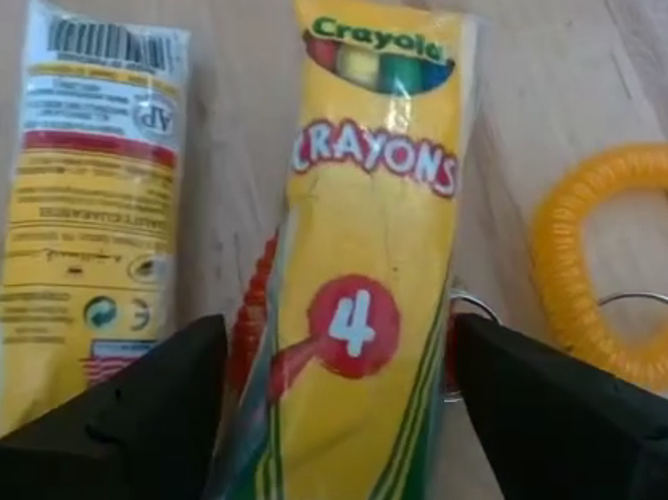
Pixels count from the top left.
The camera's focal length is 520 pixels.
At what distance from the camera does the yellow four-crayon packet @ (362, 251) appear, in inches?
3 in.
Which would the camera see as farther away: the spot at pixel (606, 301) or the spot at pixel (55, 230)?
The spot at pixel (606, 301).
Estimate depth: the spot at pixel (507, 240). (in inches)
5 in.
How far does the spot at pixel (543, 118) lie from the point of view of this shot, in inches?
5 in.
Check: the spot at pixel (63, 74) nearer than 2 in to camera?
No.
Estimate the distance from the camera to the spot at pixel (107, 127). (in inches)
4 in.
What's the camera's distance to the spot at pixel (625, 180), in inches?
5 in.
